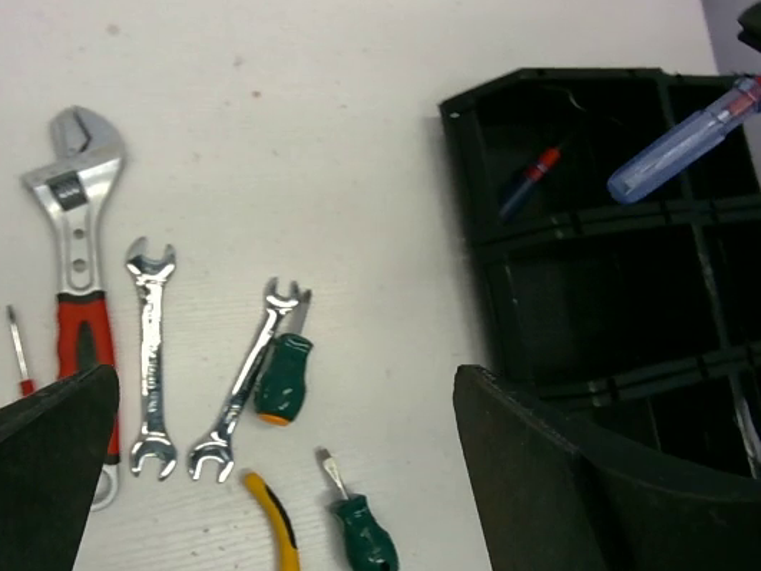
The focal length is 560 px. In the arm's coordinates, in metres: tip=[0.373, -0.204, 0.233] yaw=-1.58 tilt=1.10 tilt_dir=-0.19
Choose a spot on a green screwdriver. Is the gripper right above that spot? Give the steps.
Green screwdriver: pixel (370, 551)
Going straight down, the gripper lands at: (181, 402)
Error right in the image ≈ 0.121 m
Error up in the image ≈ -0.098 m
Image right, in the arm's axes = (cos(yaw), sin(yaw)) = (cos(-1.58), sin(-1.58)) = (-0.009, -1.000)
Image up, in the arm's axes = (-sin(yaw), cos(yaw)) = (1.000, -0.009)
Move = error right × image right + error up × image up = 0.121 × (-0.009, -1.000) + (-0.098) × (1.000, -0.009) = (-0.099, -0.120) m
Goal = tip + move = (0.373, -0.204) + (-0.099, -0.120) = (0.274, -0.324) m
Length of the move = √((-0.099)² + (-0.120)²) = 0.156 m
Lined up (within 0.02 m)? 0.156 ≥ 0.02, so no
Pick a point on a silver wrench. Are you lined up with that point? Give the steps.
Silver wrench: pixel (151, 274)
Going straight down, the gripper lands at: (181, 402)
Error right in the image ≈ -0.024 m
Error up in the image ≈ 0.083 m
Image right, in the arm's axes = (cos(yaw), sin(yaw)) = (cos(-1.58), sin(-1.58)) = (-0.009, -1.000)
Image up, in the arm's axes = (-sin(yaw), cos(yaw)) = (1.000, -0.009)
Move = error right × image right + error up × image up = -0.024 × (-0.009, -1.000) + 0.083 × (1.000, -0.009) = (0.083, 0.023) m
Goal = tip + move = (0.373, -0.204) + (0.083, 0.023) = (0.456, -0.181) m
Length of the move = √(0.083² + 0.023²) = 0.086 m
Lined up (within 0.02 m)? 0.086 ≥ 0.02, so no
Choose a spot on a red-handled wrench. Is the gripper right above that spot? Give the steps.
Red-handled wrench: pixel (70, 188)
Going straight down, the gripper lands at: (181, 402)
Error right in the image ≈ -0.076 m
Error up in the image ≈ 0.132 m
Image right, in the arm's axes = (cos(yaw), sin(yaw)) = (cos(-1.58), sin(-1.58)) = (-0.009, -1.000)
Image up, in the arm's axes = (-sin(yaw), cos(yaw)) = (1.000, -0.009)
Move = error right × image right + error up × image up = -0.076 × (-0.009, -1.000) + 0.132 × (1.000, -0.009) = (0.133, 0.075) m
Goal = tip + move = (0.373, -0.204) + (0.133, 0.075) = (0.506, -0.129) m
Length of the move = √(0.133² + 0.075²) = 0.153 m
Lined up (within 0.02 m)? 0.153 ≥ 0.02, so no
